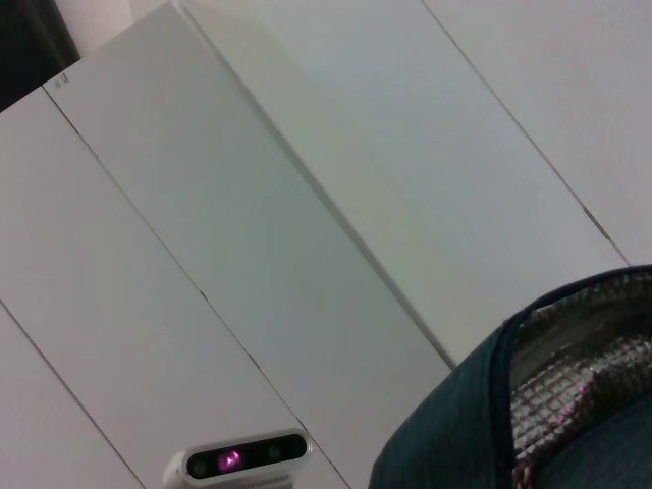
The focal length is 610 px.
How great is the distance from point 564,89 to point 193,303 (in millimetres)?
931

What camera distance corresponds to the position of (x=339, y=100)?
937 millimetres

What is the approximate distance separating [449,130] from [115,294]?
82.5 cm

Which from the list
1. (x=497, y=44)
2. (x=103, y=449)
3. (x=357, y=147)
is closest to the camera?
(x=497, y=44)

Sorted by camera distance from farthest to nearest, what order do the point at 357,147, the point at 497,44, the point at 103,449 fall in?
the point at 103,449 → the point at 357,147 → the point at 497,44

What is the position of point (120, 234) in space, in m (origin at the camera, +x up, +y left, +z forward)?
(0.027, 0.436, 1.277)

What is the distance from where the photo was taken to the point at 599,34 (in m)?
0.48

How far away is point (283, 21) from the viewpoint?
0.92 metres

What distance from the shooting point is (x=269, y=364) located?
131.0cm

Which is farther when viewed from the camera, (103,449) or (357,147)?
(103,449)

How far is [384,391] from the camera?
52.79 inches

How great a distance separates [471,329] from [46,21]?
2323 millimetres

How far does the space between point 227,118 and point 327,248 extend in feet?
1.14

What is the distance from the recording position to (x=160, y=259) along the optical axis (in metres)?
1.28

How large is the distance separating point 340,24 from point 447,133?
200 millimetres

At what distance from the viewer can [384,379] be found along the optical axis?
134.1 cm

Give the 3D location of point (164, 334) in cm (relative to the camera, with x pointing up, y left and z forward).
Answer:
(-17.9, 34.8, 128.1)

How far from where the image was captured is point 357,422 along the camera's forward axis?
1332 millimetres

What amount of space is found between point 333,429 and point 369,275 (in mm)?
338

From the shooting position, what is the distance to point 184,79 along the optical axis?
1.31 metres

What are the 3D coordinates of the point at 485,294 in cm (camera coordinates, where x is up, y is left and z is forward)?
(-7.3, -23.9, 96.6)

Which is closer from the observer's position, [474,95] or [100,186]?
[474,95]

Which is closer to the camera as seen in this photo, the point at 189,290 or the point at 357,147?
the point at 357,147
